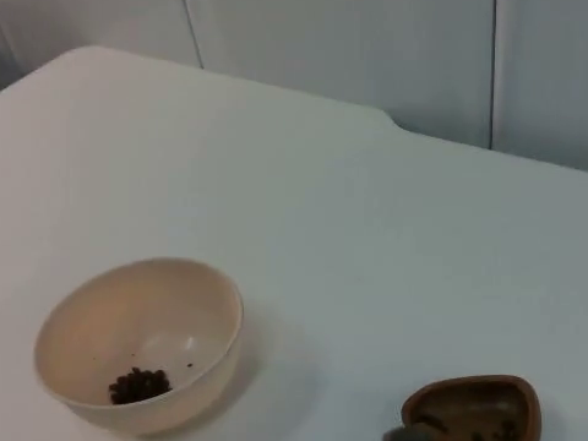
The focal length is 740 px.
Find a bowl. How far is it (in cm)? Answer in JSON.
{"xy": [167, 314], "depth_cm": 60.0}
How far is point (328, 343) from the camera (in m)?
0.600
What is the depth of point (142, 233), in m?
0.723
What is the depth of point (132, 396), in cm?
56.1
